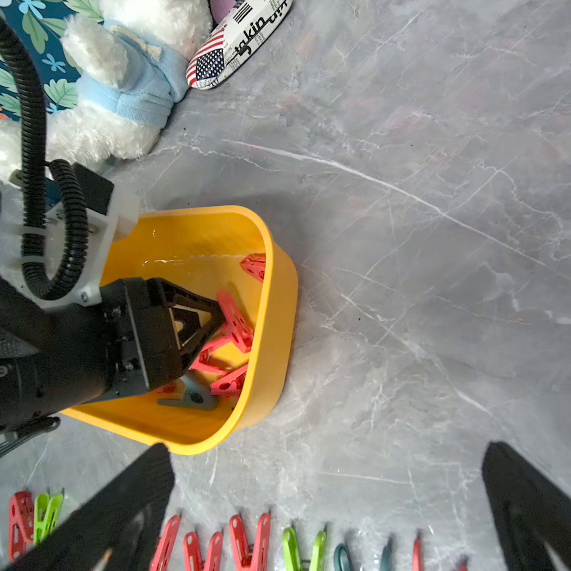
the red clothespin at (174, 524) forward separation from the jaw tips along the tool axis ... 9 centimetres
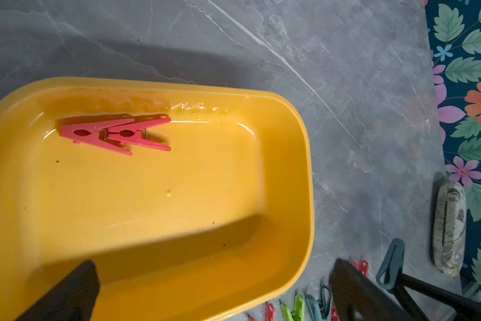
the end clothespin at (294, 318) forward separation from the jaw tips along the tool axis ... 10 centimetres
